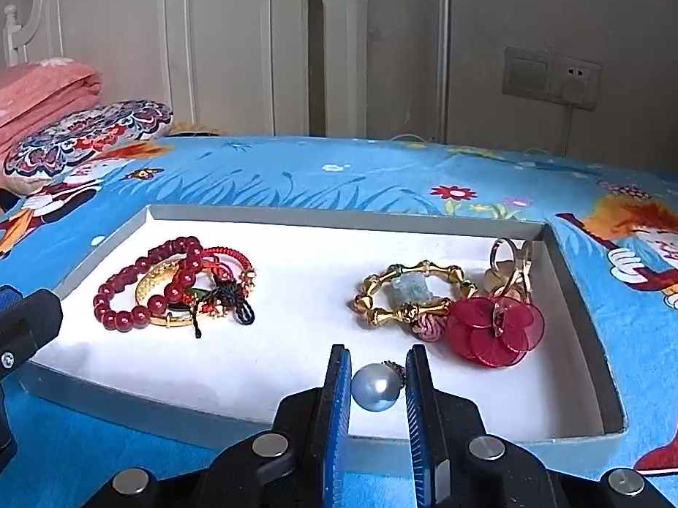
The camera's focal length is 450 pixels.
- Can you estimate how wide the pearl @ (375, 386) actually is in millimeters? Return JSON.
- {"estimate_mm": 14}
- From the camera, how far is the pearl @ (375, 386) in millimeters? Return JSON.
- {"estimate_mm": 118}
